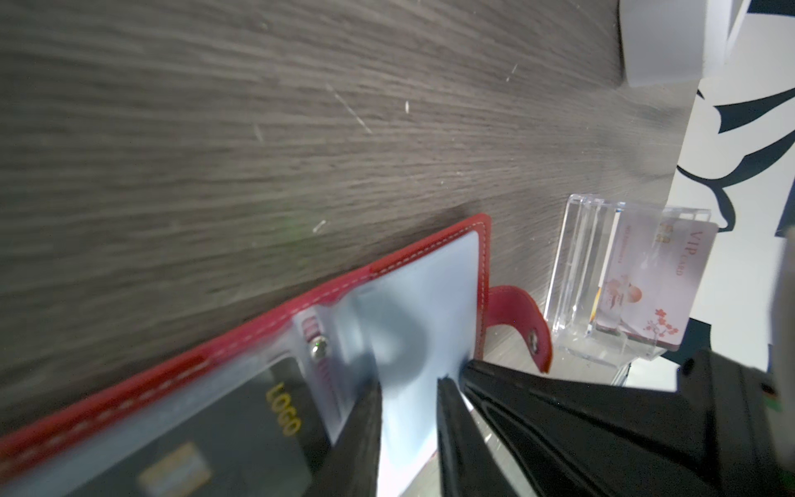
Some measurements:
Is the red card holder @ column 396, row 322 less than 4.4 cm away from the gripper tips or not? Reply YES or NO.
YES
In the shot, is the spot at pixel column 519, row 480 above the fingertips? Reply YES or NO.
NO
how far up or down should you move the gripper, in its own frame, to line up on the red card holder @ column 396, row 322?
2.5 cm up
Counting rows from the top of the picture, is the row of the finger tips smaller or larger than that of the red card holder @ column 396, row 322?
larger
